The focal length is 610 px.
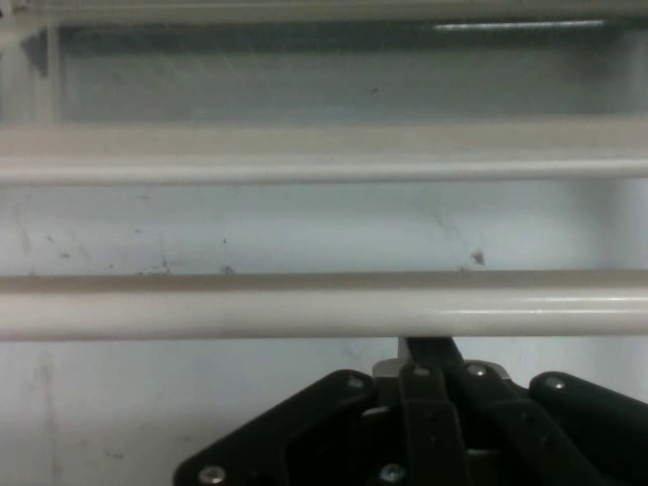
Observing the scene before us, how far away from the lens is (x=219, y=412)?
31.3cm

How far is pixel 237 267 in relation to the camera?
1.051ft

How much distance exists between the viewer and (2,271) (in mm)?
321

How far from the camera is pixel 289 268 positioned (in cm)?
32.0

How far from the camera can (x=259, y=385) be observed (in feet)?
1.026

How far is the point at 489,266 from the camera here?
1.048 ft

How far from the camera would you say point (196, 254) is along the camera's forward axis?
32.0 cm
